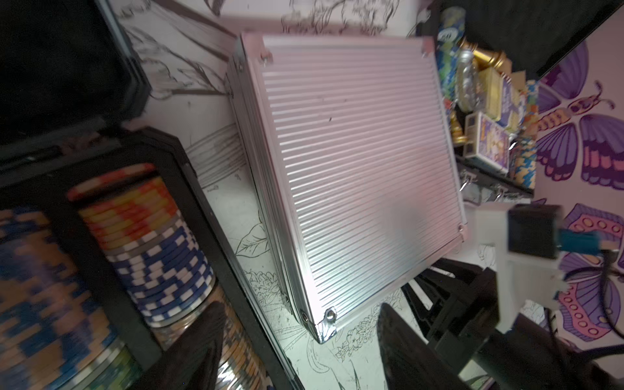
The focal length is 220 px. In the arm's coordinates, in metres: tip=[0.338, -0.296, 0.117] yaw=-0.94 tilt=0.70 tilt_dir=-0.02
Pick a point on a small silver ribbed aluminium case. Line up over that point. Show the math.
Small silver ribbed aluminium case: pixel (355, 169)
Where the gripper would land: (245, 261)
Offset right in the image: about 0.072 m
Offset up in the image: about 0.072 m
Image right, in the arm's axes = (cos(yaw), sin(yaw)) = (cos(-0.94), sin(-0.94)) = (0.590, -0.808)
Image up, in the arm's axes = (-sin(yaw), cos(yaw)) = (0.808, 0.590)
Move = offset right * image right + offset up * image up = 0.072 * (0.590, -0.808) + 0.072 * (0.808, 0.590) = (0.101, -0.016) m
Goal = tip + move = (0.338, -0.296) + (0.101, -0.016) = (0.439, -0.312) m
Distance to move = sqrt(0.101^2 + (-0.016)^2) = 0.102 m
Lined up before the move (within 0.02 m)? 0.102 >= 0.02, so no
